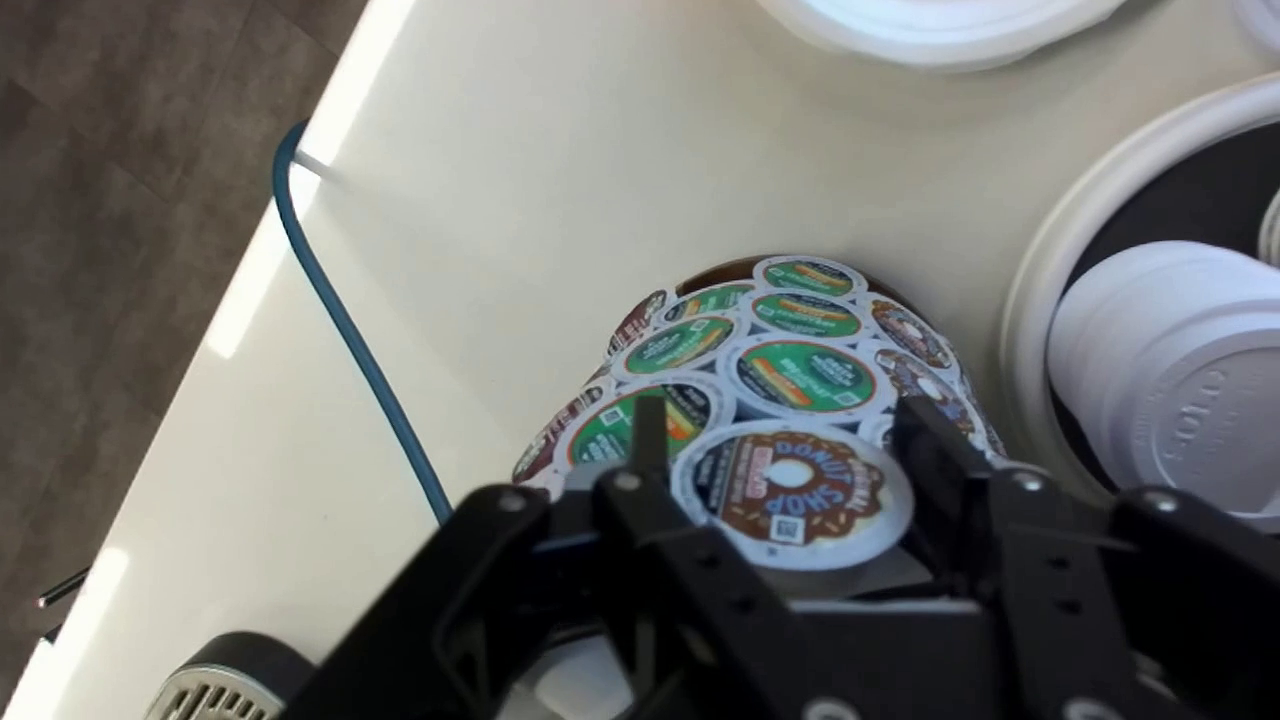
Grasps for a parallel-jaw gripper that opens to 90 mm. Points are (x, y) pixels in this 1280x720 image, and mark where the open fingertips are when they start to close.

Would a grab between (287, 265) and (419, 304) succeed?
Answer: Yes

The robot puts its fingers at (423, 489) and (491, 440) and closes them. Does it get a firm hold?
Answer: No

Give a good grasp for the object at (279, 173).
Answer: [[339, 343], [400, 287]]

